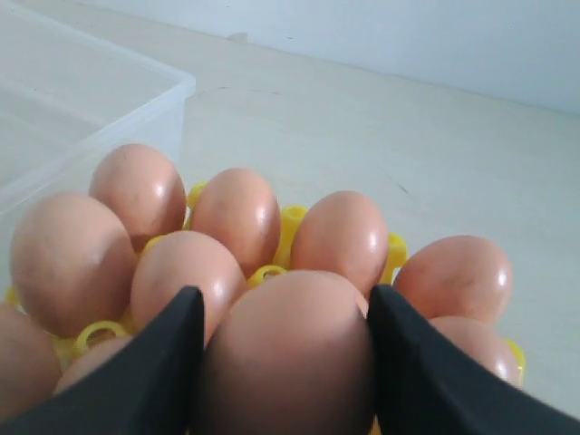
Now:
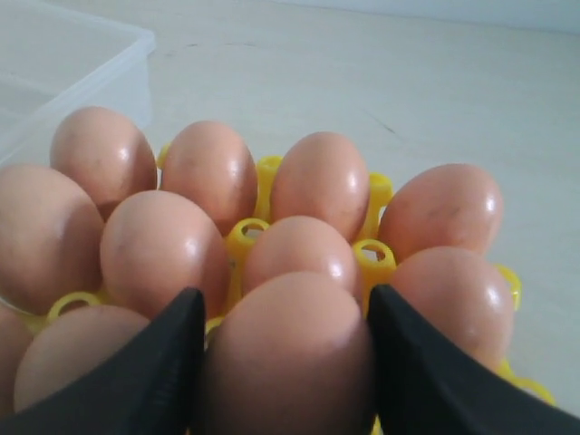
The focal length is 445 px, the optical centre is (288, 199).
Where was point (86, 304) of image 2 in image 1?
[113, 334]
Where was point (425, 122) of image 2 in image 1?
[439, 186]
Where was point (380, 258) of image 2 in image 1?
hidden
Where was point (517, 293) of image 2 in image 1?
[521, 368]
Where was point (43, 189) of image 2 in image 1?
[87, 219]
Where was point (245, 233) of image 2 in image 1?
[264, 277]
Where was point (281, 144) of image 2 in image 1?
[300, 192]
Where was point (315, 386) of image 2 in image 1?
moved
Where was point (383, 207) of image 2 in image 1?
[398, 268]
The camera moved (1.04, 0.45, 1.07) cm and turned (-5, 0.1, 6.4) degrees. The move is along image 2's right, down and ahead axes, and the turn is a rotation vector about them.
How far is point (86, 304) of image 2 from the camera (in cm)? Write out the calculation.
Same point in image 1: (113, 334)
Lens distortion: small
Without the rotation = (113, 334) rotated by (5, -0.1, -6.4) degrees = (130, 311)
Disparity in x = 130 − 86 = 44 px
Pixels from centre = 130 − 288 = -158 px
Depth = (focal length × move right − pixels from centre × move ahead) / disparity = (445 × 1.04 − (-158) × 1.07) / 44 = (462.8 − (-169.06)) / 44 = 631.86 / 44 = 14.4 cm
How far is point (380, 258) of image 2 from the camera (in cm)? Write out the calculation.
Same point in image 1: hidden, so can't triangulate
Estimated depth ≈ 17.7 cm
